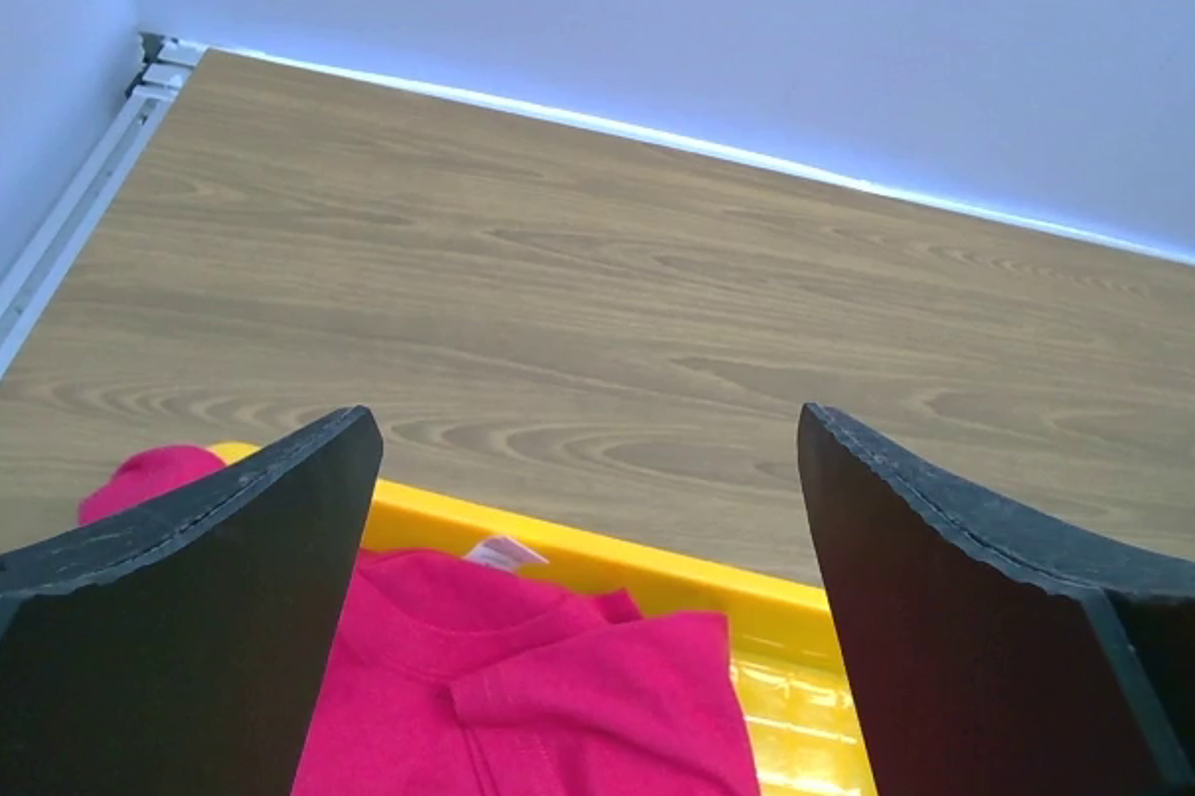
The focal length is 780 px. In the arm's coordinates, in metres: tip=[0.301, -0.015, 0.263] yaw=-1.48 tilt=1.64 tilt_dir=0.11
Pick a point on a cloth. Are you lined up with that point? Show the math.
Cloth: pixel (478, 682)
Where the gripper would land, going straight down: (465, 742)
Error right in the image: about 0.002 m
Error up in the image: about 0.020 m
Image right, in the arm's axes = (cos(yaw), sin(yaw)) = (cos(-1.48), sin(-1.48)) = (0.091, -0.996)
Image up, in the arm's axes = (-sin(yaw), cos(yaw)) = (0.996, 0.091)
Move = error right * image right + error up * image up = 0.002 * (0.091, -0.996) + 0.020 * (0.996, 0.091) = (0.020, 0.000) m
New position = tip + move = (0.301, -0.015) + (0.020, 0.000) = (0.321, -0.015) m
Length of the move = sqrt(0.020^2 + 0.000^2) = 0.02000 m
Lined up (within 0.02 m)? 0.02000 >= 0.02, so no
